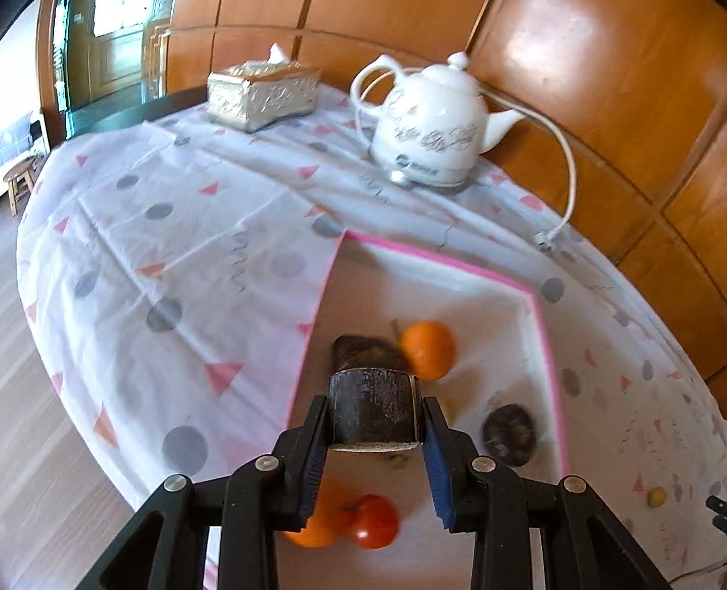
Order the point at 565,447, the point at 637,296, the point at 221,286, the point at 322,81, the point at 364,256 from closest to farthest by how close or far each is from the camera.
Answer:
the point at 565,447, the point at 221,286, the point at 364,256, the point at 637,296, the point at 322,81

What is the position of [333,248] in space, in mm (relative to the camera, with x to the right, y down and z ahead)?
(-28, -42, 281)

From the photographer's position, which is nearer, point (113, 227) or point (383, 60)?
point (113, 227)

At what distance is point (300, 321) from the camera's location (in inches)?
8.83

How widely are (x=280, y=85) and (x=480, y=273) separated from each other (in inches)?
16.40

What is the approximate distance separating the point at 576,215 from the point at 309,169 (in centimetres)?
42.0

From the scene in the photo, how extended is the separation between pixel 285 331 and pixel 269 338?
0.045 ft

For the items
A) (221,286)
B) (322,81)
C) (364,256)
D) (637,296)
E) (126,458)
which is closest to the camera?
(126,458)

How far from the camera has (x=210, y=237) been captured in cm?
25.8

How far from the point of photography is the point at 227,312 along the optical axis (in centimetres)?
21.2

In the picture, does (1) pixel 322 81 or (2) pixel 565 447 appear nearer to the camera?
(2) pixel 565 447

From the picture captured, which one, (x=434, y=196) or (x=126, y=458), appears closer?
(x=126, y=458)

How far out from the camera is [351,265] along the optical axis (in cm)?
26.3

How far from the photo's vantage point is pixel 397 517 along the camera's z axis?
0.13m

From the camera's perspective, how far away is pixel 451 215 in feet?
1.15

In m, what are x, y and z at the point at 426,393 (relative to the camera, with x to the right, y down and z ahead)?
(0.043, 0.068, 0.205)

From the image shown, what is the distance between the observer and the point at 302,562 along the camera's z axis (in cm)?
11.8

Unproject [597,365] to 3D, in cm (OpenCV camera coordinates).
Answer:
(27.2, 7.5, 27.8)

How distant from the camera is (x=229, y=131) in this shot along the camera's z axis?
1.315 feet

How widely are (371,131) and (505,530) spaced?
1.650 ft

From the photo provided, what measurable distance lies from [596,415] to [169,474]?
368 millimetres

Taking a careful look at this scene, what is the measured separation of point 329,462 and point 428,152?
353 millimetres

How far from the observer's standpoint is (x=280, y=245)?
0.27 metres
